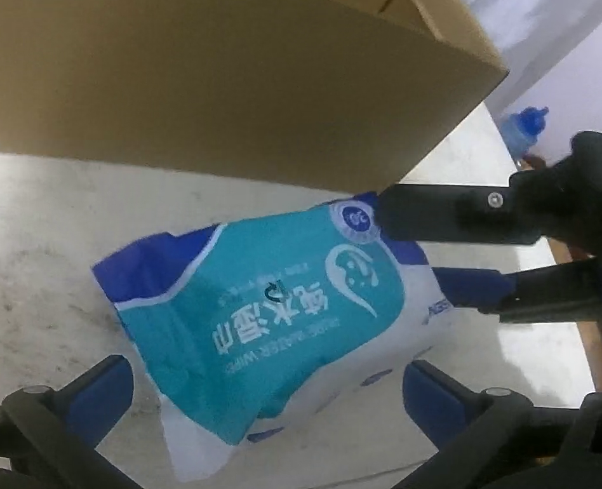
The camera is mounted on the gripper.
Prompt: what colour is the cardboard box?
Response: the box is brown.

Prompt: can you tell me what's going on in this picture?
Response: black gripper fingers with blue pads are around a soft packet of wipes lying on a pale surface next to a cardboard box.

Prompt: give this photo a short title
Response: gripper reaching for wet wipes

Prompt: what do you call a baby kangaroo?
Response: a joey

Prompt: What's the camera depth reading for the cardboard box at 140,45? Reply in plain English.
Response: Along the camera's viewing axis, the cardboard box at 140,45 is 0.156 m out.

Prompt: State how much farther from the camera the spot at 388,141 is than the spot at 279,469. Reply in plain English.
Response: Relative to the camera, the spot at 388,141 is deeper than the spot at 279,469 by 0.062 m.

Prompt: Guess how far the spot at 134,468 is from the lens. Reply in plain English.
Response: The spot at 134,468 has a depth from the camera of 0.154 m.

